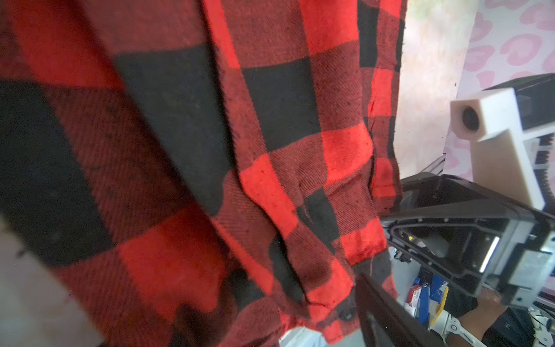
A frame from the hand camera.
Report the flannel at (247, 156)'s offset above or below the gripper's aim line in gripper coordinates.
up by 5.7 cm

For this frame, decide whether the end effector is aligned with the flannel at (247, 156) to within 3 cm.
no

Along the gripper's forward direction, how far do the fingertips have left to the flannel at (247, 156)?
1.6 cm

